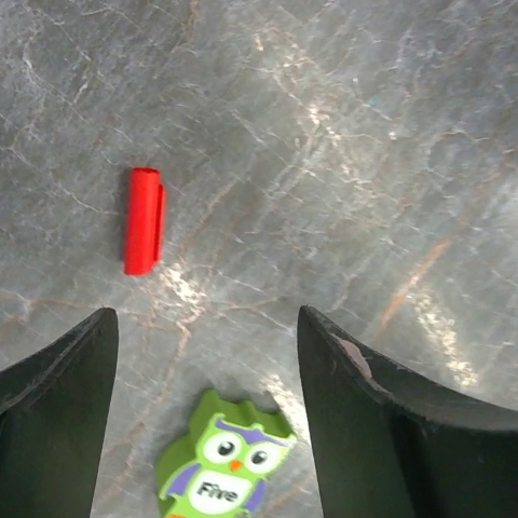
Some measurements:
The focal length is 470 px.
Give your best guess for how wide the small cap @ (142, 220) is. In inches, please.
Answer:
I'd put it at 0.6 in.
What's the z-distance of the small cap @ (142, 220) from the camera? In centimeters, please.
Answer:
It's 18.2 cm away.
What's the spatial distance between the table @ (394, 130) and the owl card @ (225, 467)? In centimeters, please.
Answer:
Looks like 17.3 cm.
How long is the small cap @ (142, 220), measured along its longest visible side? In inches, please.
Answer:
Looks like 1.7 in.
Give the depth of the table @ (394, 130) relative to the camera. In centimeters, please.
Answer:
Somewhere near 20.2 cm.
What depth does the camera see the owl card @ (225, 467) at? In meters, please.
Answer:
The depth is 0.221 m.
